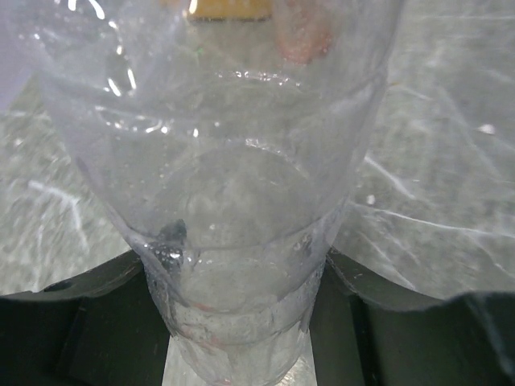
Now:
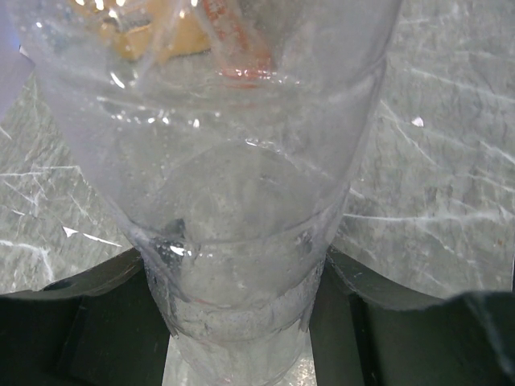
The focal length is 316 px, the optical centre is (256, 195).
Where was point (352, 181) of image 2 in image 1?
[403, 181]
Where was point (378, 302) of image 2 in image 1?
on the gripper
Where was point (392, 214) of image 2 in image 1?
[444, 221]
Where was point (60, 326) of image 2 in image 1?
on the gripper
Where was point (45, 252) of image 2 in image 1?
[74, 200]
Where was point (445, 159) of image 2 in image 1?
[511, 173]
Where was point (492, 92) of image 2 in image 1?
out of view
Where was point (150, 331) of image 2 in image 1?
on the gripper
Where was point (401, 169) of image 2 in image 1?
[461, 176]
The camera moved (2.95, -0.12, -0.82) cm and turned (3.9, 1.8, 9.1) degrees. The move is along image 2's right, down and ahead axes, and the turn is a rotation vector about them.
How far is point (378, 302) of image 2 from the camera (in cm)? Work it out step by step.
Same point in image 1: it moves with the camera, so can't triangulate
Depth ≈ 6.4 cm
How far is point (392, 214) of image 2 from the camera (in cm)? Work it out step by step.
Same point in image 1: (444, 221)
Lens distortion: small
With the camera's turn undone = (444, 221) rotated by (-3.9, -1.8, -9.1) degrees = (435, 213)
Parallax in x = 435 - 392 = 43 px
Pixels from centre = 435 - 256 = 179 px
Depth = (focal length × move right - pixels from centre × move ahead) / parallax = (316 × 2.95 - 179 × (-0.82)) / 43 = (932.2 - (-146.78)) / 43 = 1078.98 / 43 = 25.1 cm
